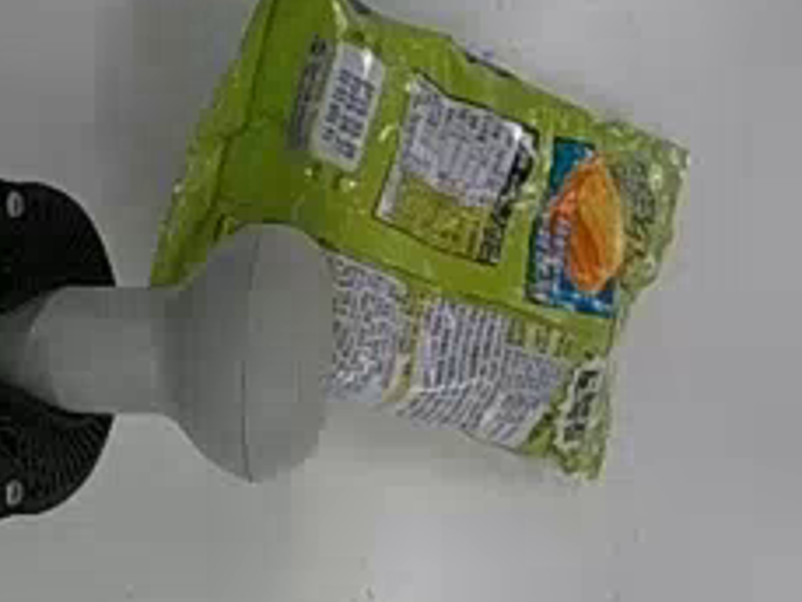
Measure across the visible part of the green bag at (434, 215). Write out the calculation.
Actual size ≈ 14.4 cm
Opposite edges: (354, 398), (500, 69)
Size in pixels = √((500 − 354)² + (398 − 69)²) = 360 px
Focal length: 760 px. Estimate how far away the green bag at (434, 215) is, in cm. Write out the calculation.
Depth = focal length × actual size / size in pixels = 760 × 14.4 / 360 = 30.4 cm
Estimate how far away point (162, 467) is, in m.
0.31
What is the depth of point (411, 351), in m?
0.30
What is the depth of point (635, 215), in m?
0.34
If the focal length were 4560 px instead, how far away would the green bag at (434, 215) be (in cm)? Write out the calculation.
Depth = focal length × actual size / size in pixels = 4560 × 14.4 / 360 = 182.4 cm
